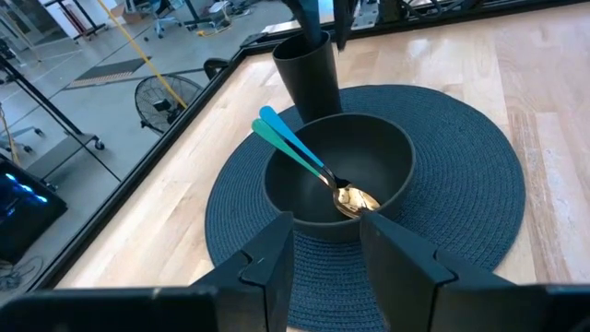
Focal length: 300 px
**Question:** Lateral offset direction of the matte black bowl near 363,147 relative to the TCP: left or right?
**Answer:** Right, judging by the image.

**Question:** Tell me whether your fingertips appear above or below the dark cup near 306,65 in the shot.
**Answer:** The fingertips appear below the dark cup near 306,65 in the shot.

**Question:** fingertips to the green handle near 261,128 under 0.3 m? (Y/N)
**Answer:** Y

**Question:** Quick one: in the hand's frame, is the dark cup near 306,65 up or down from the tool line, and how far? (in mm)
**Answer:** Move the gripper 50 mm up.

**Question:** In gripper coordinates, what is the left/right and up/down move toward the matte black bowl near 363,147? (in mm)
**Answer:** Move 64 mm right and 36 mm down.

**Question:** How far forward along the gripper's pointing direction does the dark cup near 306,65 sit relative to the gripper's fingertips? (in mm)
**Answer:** 295 mm forward.

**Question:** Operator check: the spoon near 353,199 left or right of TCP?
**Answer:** For the spoon near 353,199, it's right.

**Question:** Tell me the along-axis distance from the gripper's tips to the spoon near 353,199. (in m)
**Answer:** About 0.18 m, forward only.

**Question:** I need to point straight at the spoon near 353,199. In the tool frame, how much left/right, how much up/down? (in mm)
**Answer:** Move the gripper 47 mm right and 79 mm down.

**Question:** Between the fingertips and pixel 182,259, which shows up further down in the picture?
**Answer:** In the picture, pixel 182,259 appears further down.

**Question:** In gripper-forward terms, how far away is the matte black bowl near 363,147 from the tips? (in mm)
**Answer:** Approx. 230 mm.

